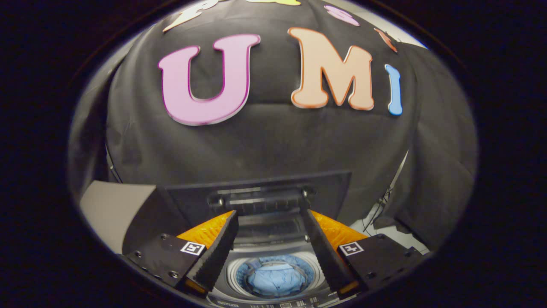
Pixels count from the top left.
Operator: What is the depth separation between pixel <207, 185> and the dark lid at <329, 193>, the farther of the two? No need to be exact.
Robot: roughly 46 millimetres
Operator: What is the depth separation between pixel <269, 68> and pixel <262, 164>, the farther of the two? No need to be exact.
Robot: roughly 139 millimetres
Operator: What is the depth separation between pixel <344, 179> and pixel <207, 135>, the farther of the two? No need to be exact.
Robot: roughly 94 millimetres
